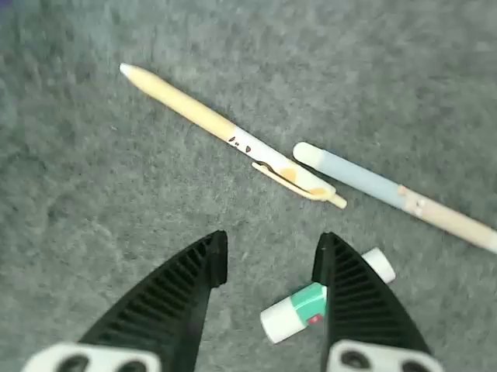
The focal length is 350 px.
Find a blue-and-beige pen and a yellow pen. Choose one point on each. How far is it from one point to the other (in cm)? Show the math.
Blue-and-beige pen: pixel (388, 190), depth: about 20.1 cm
Yellow pen: pixel (226, 132), depth: about 19.2 cm
Offset across the image: about 9.8 cm
Depth offset = 20.1 - 19.2 = 0.9 cm
Distance = sqrt(offset across the image^2 + depth offset^2) = sqrt(9.8^2 + 0.9^2) = 9.8 cm
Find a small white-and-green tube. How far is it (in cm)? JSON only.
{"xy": [307, 306], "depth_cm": 20.3}
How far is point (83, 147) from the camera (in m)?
0.197
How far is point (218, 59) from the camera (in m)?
0.195
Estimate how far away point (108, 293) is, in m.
0.211
